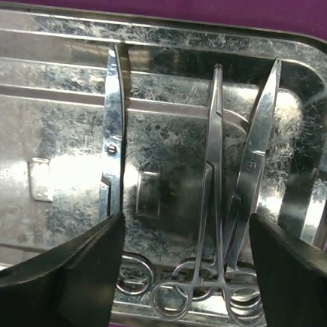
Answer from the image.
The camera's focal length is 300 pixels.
With respect to the fingers, the tray at pixel x=25, y=98 is located on the left.
